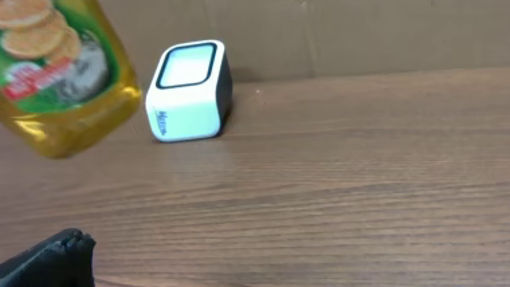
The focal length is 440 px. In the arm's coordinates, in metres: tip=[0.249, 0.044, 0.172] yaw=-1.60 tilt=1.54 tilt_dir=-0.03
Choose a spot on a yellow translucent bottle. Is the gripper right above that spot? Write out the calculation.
Yellow translucent bottle: at (3, 11)
Where the gripper would land: below the image
Offset right in the image ≈ -0.119 m
Offset up in the image ≈ 0.098 m
Image right, in the arm's axes = (cos(yaw), sin(yaw)) = (cos(-1.60), sin(-1.60)) = (-0.029, -1.000)
Image up, in the arm's axes = (-sin(yaw), cos(yaw)) = (1.000, -0.029)
Move = offset right × image right + offset up × image up = -0.119 × (-0.029, -1.000) + 0.098 × (1.000, -0.029) = (0.101, 0.116) m
Target = tip + move = (0.249, 0.044) + (0.101, 0.116) = (0.350, 0.160) m
Length of the move = √(0.101² + 0.116²) = 0.154 m
Lined up (within 0.02 m)? 0.154 ≥ 0.02, so no
